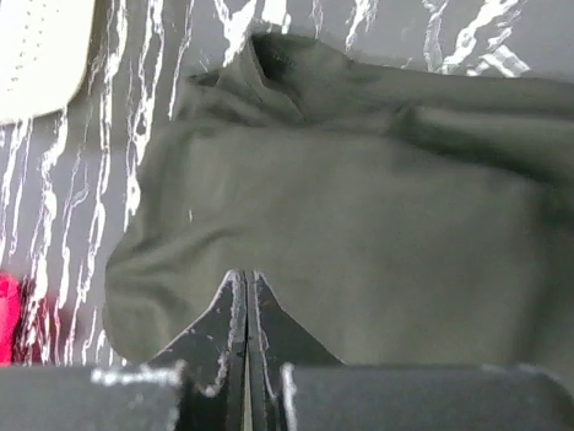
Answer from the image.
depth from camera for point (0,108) approximately 43.2 cm
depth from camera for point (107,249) approximately 40.3 cm
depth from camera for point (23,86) approximately 41.3 cm
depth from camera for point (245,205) approximately 28.2 cm
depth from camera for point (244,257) approximately 28.1 cm
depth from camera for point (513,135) approximately 20.3 cm
